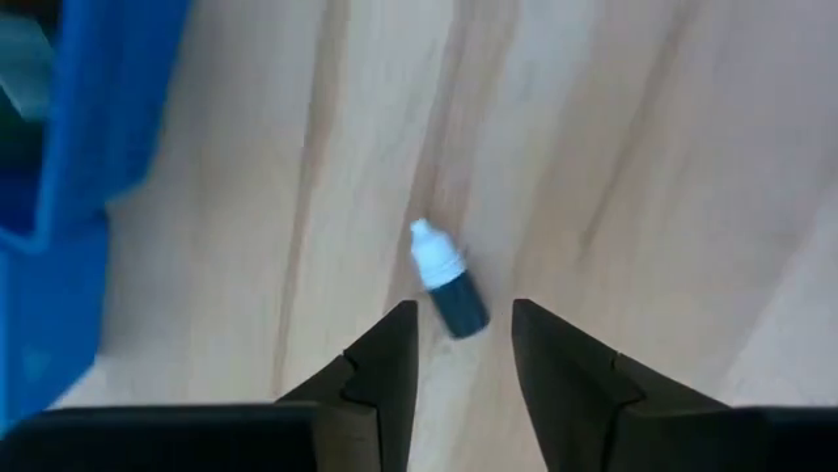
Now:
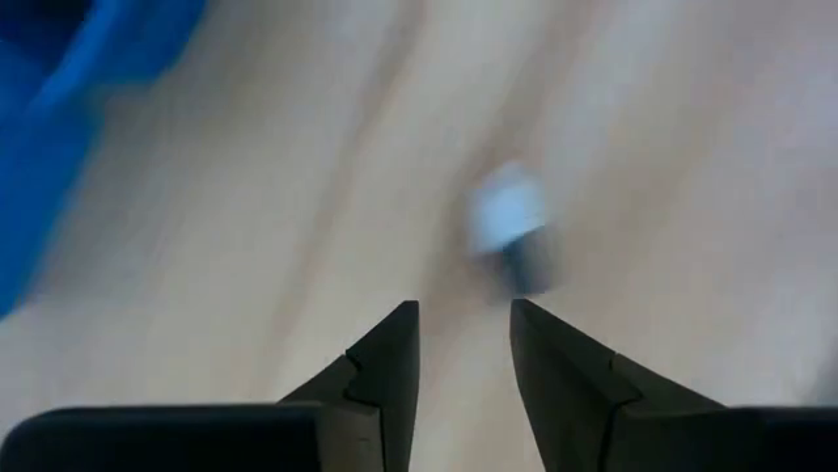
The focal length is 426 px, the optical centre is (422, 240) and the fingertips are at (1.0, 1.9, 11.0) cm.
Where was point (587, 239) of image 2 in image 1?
[535, 264]
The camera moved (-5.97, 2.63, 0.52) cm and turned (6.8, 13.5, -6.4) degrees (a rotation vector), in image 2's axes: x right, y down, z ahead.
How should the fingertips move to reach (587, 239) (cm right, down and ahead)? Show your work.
In image 1: (535, 264)
Lens distortion: small
With the camera's turn undone = (535, 264) rotated by (-6.8, -13.5, 6.4) degrees = (427, 321)
Parallax in x = 427 - 587 = -160 px
Pixels from centre = 427 - 422 = 5 px
Depth = (focal length × move right - pixels from centre × move ahead) / parallax = (426 × (-5.97) - 5 × 0.52) / (-160) = (-2543.22 - 2.6) / (-160) = -2545.82 / (-160) = 15.9 cm
Right of the camera = (x - centre x) × depth / focal length = (587 - 422) × 15.9 / 426 = 6.2 cm
Down from the camera = (y - centre y) × depth / focal length = (239 - 240) × 15.9 / 426 = 0.0 cm
From the fingertips = (right, down, depth) - fingertips = (6.2, 0.0, 15.9) - (1.0, 1.9, 11.0) = (5.2, -1.9, 4.9) cm
If I closed now, would that point be between the fingertips? no
